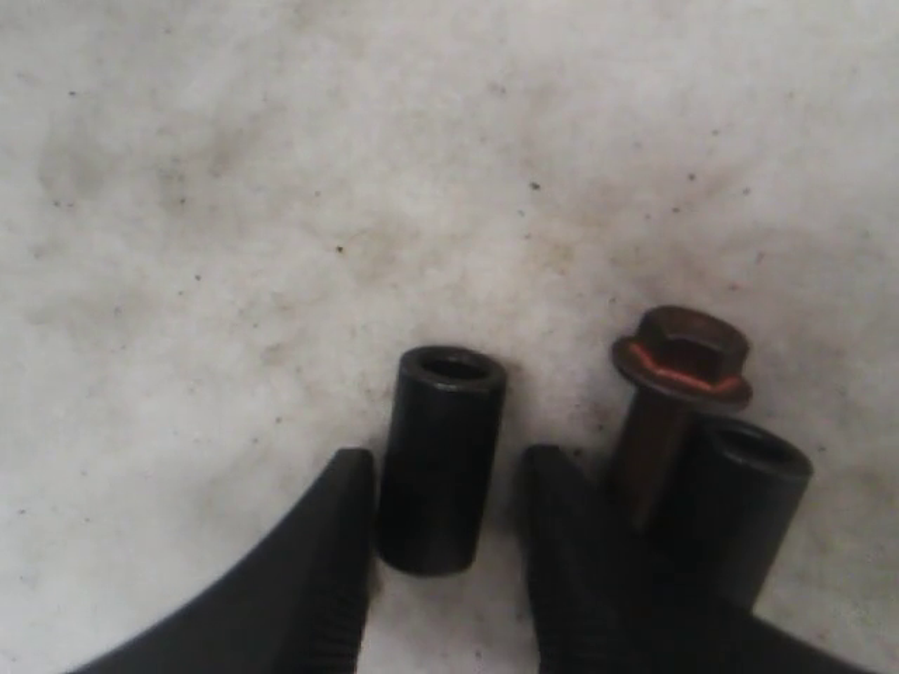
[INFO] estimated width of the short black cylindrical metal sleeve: 1.7 centimetres.
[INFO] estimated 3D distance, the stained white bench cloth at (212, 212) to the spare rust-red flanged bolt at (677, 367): 7.8 centimetres.
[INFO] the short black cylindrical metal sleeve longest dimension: 3.6 centimetres.
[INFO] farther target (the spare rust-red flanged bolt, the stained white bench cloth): The stained white bench cloth.
